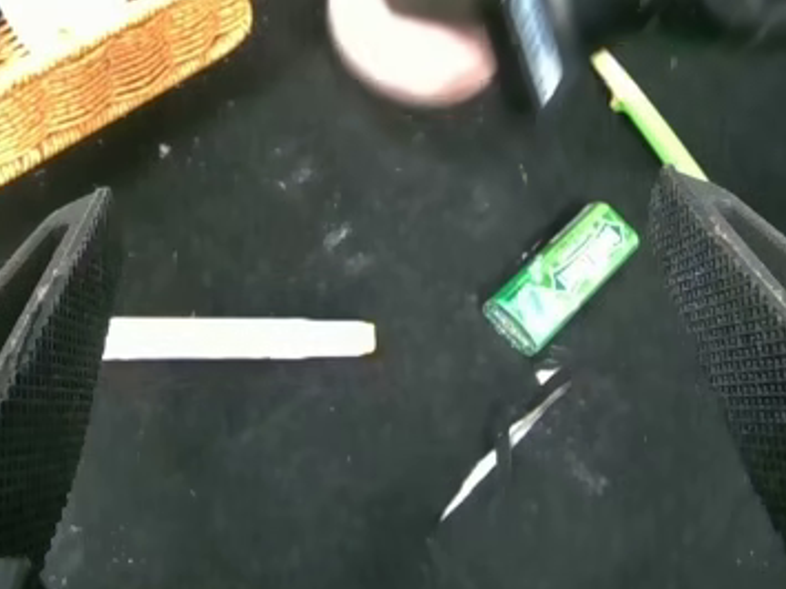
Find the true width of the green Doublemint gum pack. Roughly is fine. Best guess: 3 centimeters.
